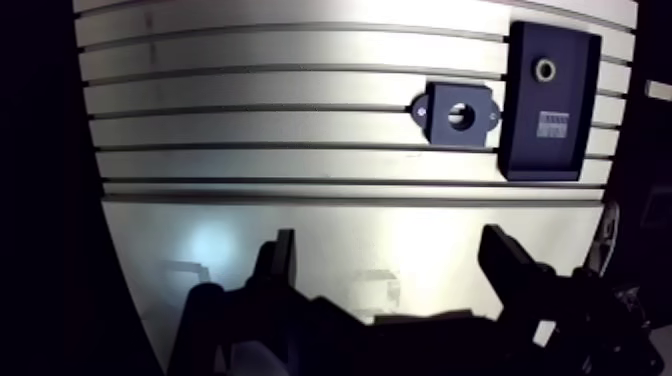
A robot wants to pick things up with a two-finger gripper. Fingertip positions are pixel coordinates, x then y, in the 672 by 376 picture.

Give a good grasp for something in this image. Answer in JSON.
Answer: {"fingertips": [[417, 134], [454, 115]]}

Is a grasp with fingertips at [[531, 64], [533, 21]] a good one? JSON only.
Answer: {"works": false, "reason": "finger_hits_object"}

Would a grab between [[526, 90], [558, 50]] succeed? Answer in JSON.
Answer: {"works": true}

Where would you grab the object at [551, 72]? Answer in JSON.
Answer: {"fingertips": [[537, 89], [547, 50]]}

